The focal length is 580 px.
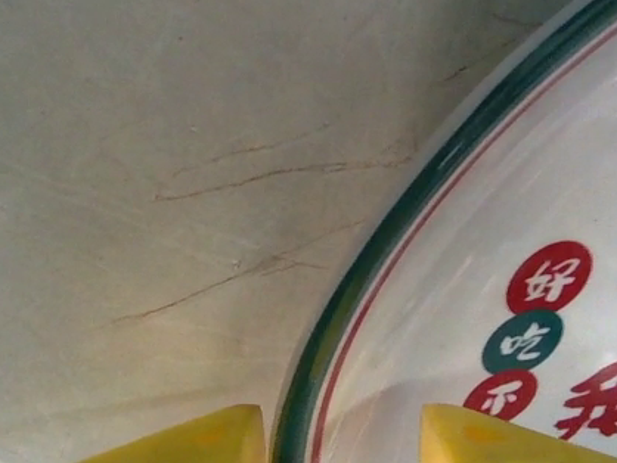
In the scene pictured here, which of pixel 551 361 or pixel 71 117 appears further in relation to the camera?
pixel 551 361

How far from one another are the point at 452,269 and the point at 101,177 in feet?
0.175

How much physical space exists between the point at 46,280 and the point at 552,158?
73mm

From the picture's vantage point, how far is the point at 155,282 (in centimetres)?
8.4

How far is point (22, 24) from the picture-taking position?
0.062m

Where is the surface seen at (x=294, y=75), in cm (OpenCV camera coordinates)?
(-0.2, -1.9, 7.2)

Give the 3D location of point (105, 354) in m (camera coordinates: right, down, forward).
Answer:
(-0.030, 0.018, 0.089)

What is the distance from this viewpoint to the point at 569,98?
7.8cm

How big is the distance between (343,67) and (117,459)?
5.6cm

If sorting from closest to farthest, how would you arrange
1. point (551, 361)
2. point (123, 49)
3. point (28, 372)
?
1. point (123, 49)
2. point (28, 372)
3. point (551, 361)

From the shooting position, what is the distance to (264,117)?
7.4cm

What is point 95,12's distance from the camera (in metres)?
0.063

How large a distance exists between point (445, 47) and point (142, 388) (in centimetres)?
6.9

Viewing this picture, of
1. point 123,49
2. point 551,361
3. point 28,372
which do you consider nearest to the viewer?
point 123,49

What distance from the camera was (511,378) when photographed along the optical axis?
0.112 metres

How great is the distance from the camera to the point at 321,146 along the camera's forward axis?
7.8cm

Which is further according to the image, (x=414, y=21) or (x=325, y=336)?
(x=325, y=336)

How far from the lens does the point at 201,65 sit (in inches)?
2.69

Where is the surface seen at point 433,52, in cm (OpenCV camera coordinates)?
(1.6, -2.3, 7.4)

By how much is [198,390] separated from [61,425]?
0.022m

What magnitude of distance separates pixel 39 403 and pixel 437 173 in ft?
0.228

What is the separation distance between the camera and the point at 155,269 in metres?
0.083
